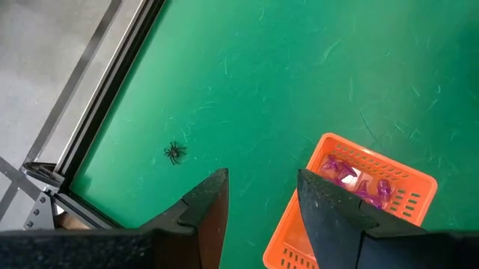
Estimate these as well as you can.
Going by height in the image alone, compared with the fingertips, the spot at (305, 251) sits lower.
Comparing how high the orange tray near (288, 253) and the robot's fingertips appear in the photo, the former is lower.
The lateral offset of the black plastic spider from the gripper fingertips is 10.6 cm left.
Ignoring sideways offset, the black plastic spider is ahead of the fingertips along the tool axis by 22.3 cm.
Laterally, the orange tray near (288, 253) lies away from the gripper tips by 4.4 cm right.
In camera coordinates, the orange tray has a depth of 28.0 cm.
